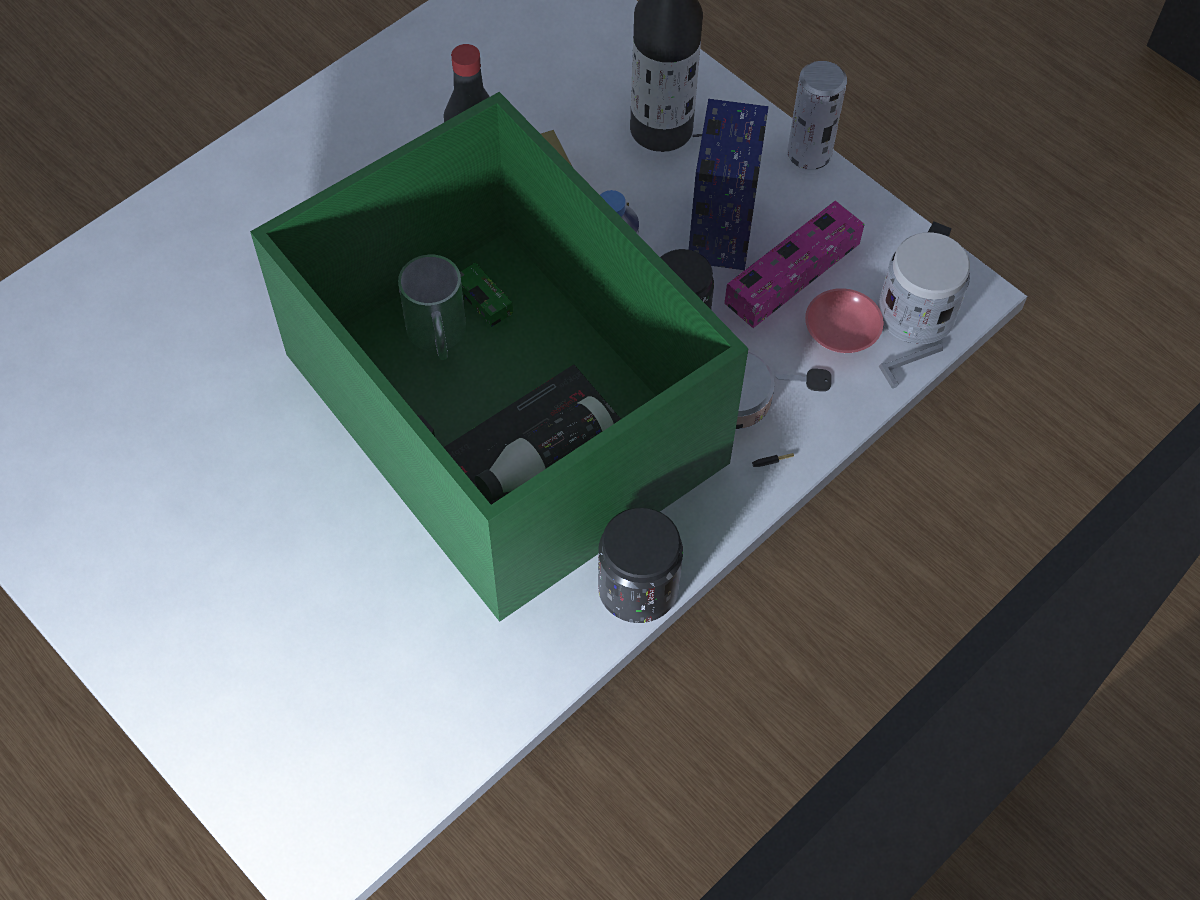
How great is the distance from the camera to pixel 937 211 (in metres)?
2.950

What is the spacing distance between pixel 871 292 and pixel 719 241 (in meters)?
0.183

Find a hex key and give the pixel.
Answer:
(905, 361)

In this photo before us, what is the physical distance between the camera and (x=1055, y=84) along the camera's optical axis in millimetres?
3107

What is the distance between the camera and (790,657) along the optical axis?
2.508 m

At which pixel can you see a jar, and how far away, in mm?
(639, 565), 1513 mm

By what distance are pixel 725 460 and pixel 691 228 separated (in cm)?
27.2

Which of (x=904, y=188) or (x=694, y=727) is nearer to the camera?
(x=694, y=727)

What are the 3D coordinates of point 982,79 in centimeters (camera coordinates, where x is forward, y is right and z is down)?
(311.2, 74.4, -72.1)

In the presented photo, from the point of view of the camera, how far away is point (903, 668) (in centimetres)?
250.0

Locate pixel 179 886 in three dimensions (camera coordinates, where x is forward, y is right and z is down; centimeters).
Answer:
(232.3, -61.1, 63.4)

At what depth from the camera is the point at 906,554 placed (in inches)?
102.33

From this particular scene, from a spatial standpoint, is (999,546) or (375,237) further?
(999,546)

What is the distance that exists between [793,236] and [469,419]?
42.0 centimetres

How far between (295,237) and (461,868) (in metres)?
1.114

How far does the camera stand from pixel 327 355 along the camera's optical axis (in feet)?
5.188

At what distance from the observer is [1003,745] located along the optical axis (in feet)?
5.209

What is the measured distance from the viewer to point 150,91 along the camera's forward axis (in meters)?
3.079

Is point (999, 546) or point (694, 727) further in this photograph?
point (999, 546)
